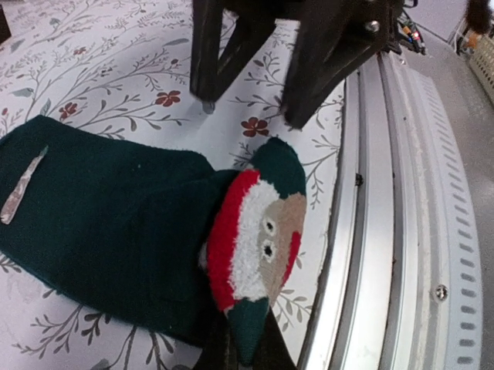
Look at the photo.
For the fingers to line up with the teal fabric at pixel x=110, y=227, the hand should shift 0.06 metres left.
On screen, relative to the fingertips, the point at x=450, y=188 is higher.
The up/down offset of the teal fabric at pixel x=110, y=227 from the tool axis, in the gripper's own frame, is 0.02 metres up.
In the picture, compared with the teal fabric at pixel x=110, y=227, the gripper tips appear lower.
